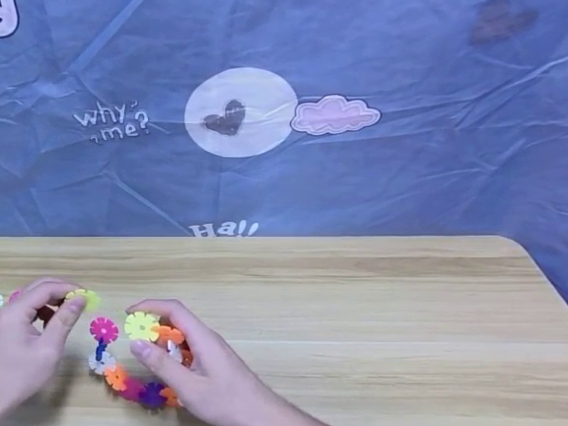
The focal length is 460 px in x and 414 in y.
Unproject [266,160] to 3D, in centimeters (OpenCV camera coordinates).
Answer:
(-2.2, -7.3, 59.5)

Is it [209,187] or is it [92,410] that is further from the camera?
[209,187]

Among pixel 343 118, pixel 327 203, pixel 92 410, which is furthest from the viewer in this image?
pixel 327 203

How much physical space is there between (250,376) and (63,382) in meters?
0.24

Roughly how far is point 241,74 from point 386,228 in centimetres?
33.6

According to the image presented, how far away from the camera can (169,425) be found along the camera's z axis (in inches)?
18.64

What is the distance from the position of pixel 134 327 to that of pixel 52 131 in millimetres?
285

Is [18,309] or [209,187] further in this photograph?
[209,187]

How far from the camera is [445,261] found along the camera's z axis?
0.71m

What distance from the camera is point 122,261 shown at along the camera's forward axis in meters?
0.62

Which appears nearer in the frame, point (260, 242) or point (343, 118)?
point (343, 118)

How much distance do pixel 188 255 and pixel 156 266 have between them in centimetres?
4.9

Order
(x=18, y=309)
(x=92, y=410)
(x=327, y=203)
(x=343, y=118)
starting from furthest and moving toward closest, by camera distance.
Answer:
(x=327, y=203) → (x=343, y=118) → (x=92, y=410) → (x=18, y=309)

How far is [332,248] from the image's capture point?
688mm

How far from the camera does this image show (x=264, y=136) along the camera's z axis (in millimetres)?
565

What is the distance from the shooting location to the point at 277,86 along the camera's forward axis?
51.9 cm

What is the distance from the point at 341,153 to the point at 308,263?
0.571ft

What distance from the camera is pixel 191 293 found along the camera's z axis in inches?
23.81

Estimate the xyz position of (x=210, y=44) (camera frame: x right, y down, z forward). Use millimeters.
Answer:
(-72, -192, 464)

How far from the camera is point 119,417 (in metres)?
0.46

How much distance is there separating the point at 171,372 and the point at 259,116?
0.33 m

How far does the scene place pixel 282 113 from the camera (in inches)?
21.56

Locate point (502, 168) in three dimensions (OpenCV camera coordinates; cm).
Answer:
(25.3, -6.1, 66.1)
